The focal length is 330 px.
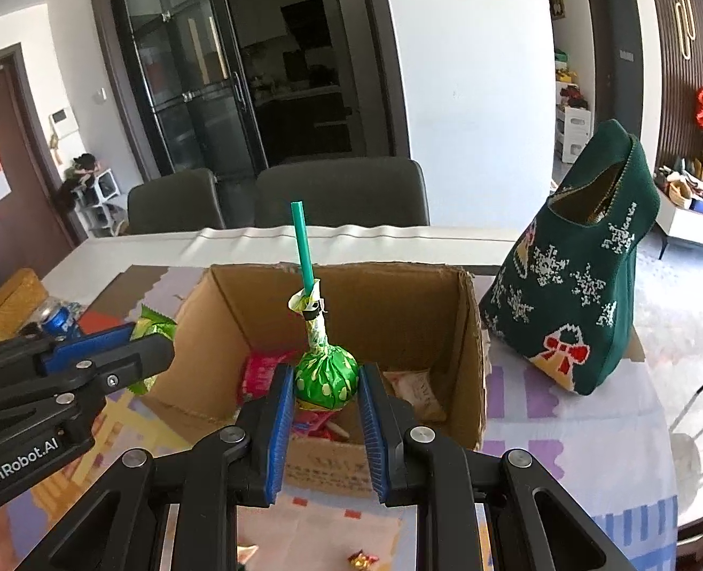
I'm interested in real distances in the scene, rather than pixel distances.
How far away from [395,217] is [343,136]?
9.272 ft

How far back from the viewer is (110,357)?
0.339 feet

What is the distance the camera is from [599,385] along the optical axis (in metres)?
0.281

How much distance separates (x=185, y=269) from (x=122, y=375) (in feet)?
1.808

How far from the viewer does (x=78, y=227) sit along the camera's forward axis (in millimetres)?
1651

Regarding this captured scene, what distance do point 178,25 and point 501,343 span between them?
6.111 ft

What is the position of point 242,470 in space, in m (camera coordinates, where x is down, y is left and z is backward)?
(0.045, 0.026, -0.067)

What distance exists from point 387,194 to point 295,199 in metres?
0.191

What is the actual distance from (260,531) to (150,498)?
0.241 m

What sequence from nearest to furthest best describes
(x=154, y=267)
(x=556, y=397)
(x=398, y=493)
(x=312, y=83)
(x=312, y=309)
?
(x=398, y=493) → (x=312, y=309) → (x=556, y=397) → (x=154, y=267) → (x=312, y=83)

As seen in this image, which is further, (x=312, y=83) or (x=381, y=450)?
(x=312, y=83)

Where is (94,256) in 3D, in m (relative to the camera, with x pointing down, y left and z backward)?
(-0.087, 0.756, -0.753)

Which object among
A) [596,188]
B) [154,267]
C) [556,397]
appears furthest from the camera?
[154,267]

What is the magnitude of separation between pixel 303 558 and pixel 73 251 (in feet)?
3.794

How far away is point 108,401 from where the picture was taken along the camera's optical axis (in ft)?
1.143

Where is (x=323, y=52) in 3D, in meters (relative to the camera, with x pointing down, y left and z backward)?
(-2.408, 0.241, -2.771)

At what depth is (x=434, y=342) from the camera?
0.293m

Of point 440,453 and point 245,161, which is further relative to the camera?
point 245,161

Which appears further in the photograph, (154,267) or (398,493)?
(154,267)

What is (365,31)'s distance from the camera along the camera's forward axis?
1044 millimetres

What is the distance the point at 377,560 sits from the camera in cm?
19.7

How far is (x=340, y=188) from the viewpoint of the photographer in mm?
632

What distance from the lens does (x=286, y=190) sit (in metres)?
0.659
